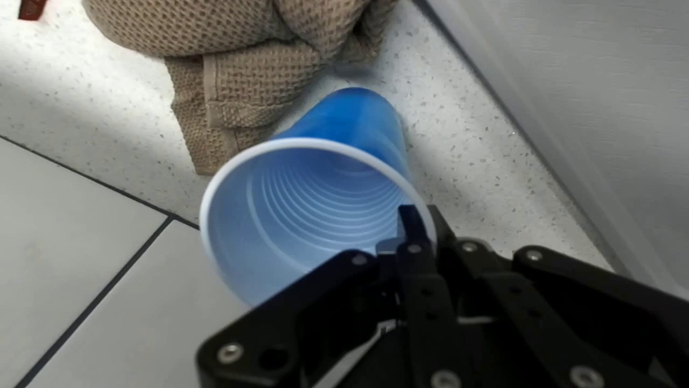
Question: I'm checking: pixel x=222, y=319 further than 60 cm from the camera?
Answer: no

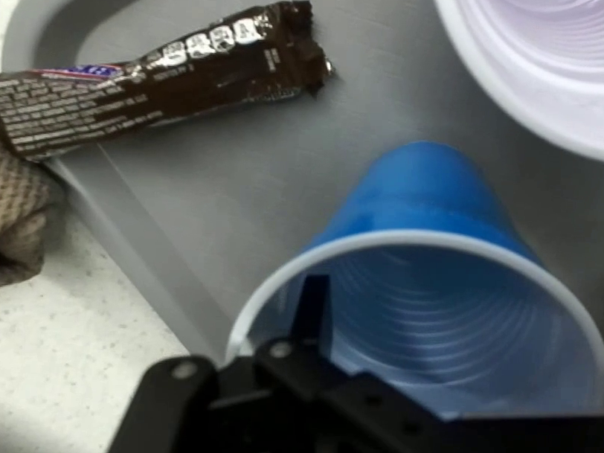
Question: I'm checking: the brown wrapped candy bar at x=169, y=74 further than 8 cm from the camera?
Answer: yes

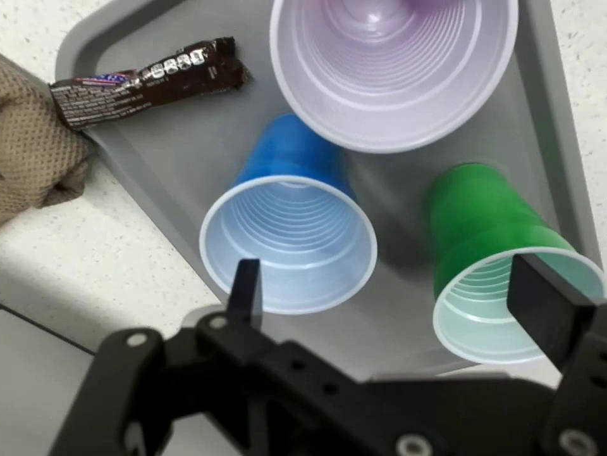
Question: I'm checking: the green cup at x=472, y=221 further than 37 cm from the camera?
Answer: no

